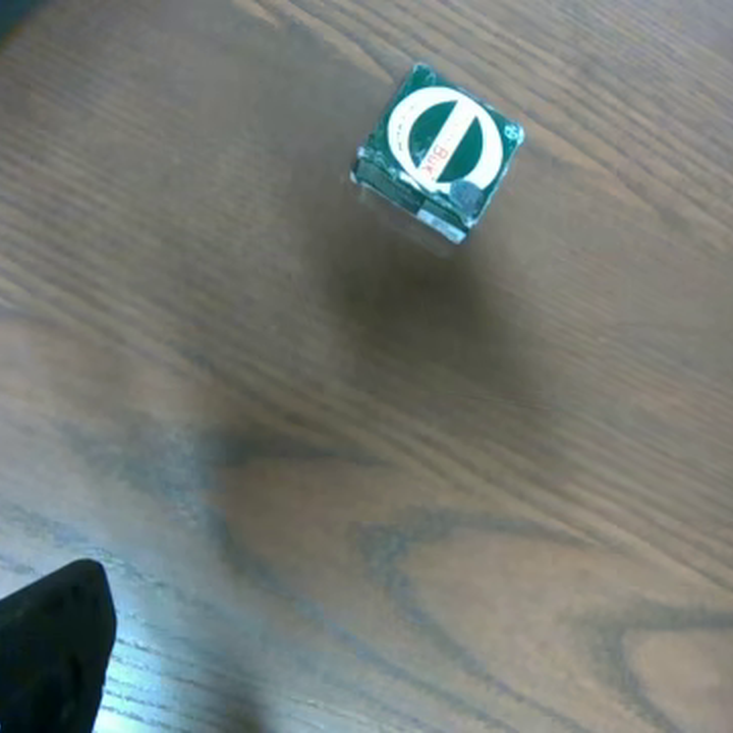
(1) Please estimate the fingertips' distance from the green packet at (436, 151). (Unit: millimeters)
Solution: 248
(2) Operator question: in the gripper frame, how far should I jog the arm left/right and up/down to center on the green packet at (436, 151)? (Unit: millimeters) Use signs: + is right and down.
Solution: (5, -28)
